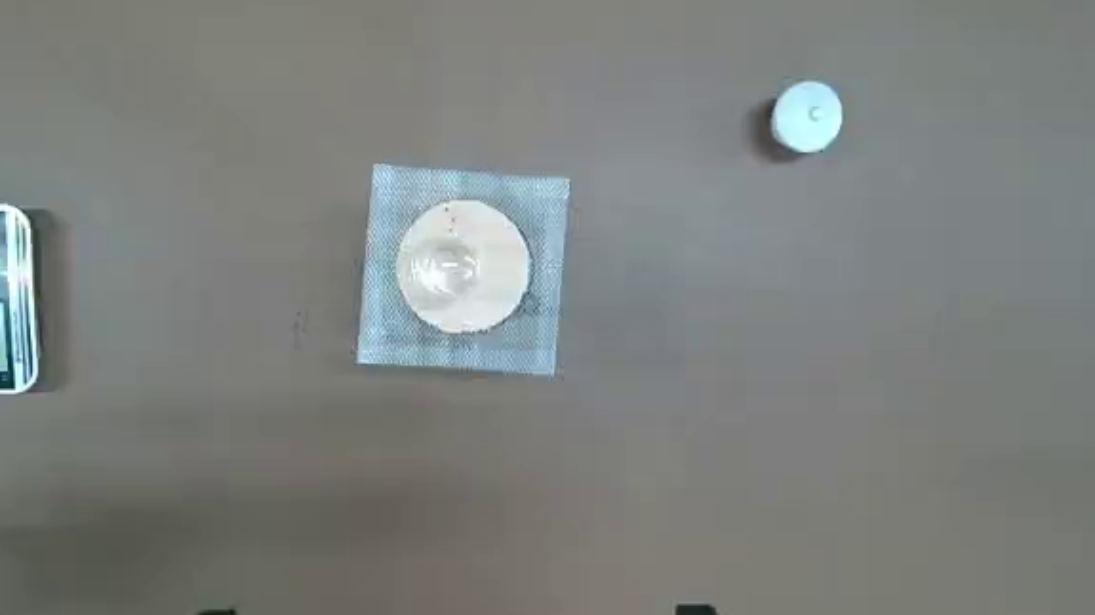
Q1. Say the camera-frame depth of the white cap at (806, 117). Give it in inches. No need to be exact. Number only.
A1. 21

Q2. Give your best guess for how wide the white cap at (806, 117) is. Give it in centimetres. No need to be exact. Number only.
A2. 5

